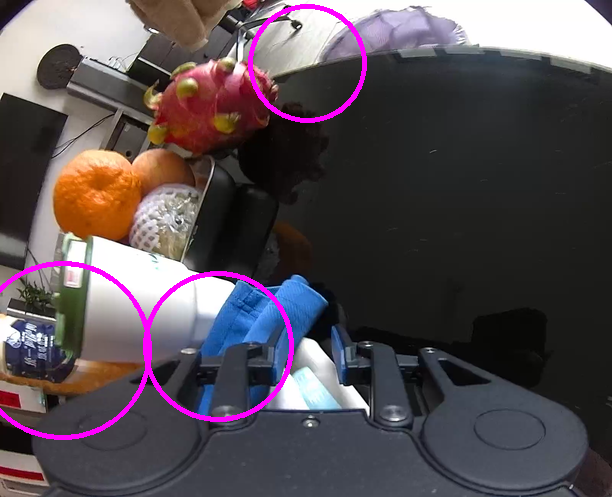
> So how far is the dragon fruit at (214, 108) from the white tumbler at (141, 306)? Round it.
18 centimeters
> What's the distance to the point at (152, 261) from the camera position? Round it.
17 centimeters
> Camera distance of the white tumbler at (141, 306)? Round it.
15 centimeters
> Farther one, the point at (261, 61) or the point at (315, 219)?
The point at (261, 61)
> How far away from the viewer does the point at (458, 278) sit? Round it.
14 centimeters
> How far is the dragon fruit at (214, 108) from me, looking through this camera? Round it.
22 centimeters
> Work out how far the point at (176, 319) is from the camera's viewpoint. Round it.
17 centimeters
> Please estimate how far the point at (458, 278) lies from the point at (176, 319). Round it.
17 centimeters
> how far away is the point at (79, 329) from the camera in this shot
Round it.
12 centimeters
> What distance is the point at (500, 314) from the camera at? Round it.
12 centimeters
